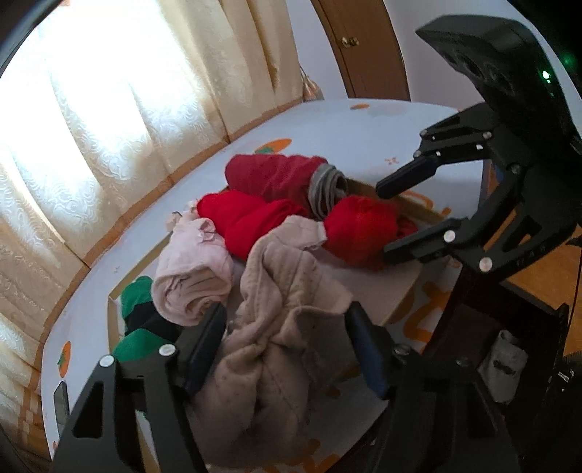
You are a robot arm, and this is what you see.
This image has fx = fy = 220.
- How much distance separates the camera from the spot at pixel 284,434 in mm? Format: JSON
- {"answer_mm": 72}
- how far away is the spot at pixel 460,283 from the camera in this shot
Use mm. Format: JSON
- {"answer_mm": 125}
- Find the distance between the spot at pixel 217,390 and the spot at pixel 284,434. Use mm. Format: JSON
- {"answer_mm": 38}
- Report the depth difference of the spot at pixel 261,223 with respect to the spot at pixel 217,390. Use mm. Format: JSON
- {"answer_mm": 93}
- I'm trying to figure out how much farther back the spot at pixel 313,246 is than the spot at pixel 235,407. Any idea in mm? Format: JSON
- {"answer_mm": 84}
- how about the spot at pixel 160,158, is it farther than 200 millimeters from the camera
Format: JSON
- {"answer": true}
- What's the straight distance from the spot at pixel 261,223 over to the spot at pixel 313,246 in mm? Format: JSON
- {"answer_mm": 41}
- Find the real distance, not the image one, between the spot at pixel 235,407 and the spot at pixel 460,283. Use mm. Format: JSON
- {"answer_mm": 163}
